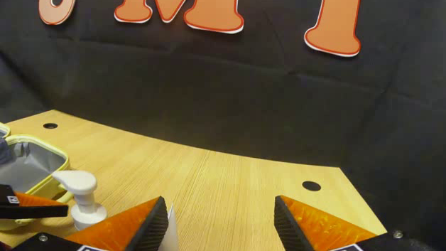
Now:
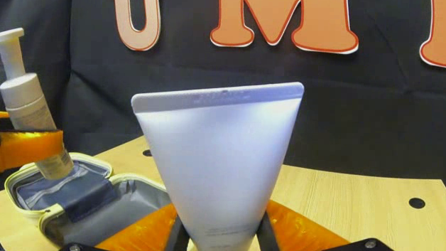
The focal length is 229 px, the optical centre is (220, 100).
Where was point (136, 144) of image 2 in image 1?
[38, 118]
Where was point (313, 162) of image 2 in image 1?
[199, 140]
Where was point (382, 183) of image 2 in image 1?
[274, 166]
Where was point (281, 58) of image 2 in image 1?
[173, 35]
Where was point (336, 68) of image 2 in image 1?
[222, 47]
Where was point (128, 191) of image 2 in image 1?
[22, 154]
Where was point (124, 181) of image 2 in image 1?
[19, 143]
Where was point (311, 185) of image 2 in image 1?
[199, 163]
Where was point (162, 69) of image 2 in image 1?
[69, 42]
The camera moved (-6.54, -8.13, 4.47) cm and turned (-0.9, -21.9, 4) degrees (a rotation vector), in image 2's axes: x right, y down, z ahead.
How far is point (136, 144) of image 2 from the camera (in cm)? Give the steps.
Match in image 1: (38, 118)
Lens distortion: too large to triangulate
Depth by eye ~ 77.6 cm
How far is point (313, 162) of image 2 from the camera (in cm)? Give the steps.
Match in image 1: (199, 140)
Lens distortion: too large to triangulate
Depth by eye ~ 58.7 cm
